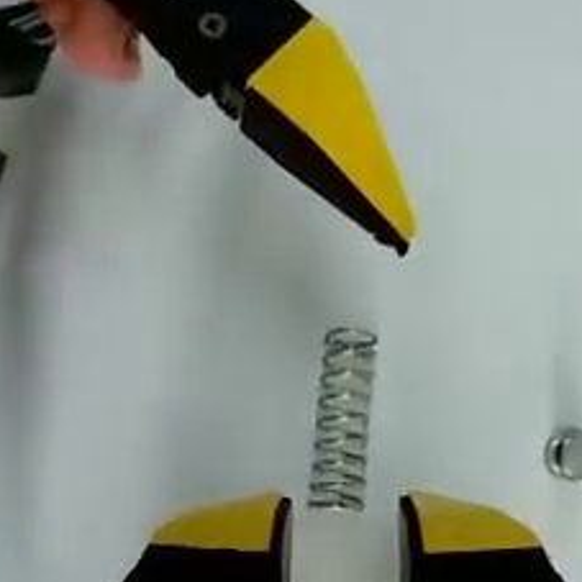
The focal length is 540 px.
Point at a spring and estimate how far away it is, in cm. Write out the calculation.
Position in the image: (347, 349)
Edge pixels: (335, 508), (350, 329)
Size in pixels = sqrt((350 - 335)**2 + (508 - 329)**2) = 180 px
Physical size ~ 5.3 cm
Depth = focal length * physical size / size in pixels = 540 * 5.3 / 180 = 15.9 cm
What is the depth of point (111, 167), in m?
0.190
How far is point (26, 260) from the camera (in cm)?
17.6
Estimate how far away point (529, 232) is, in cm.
17.5
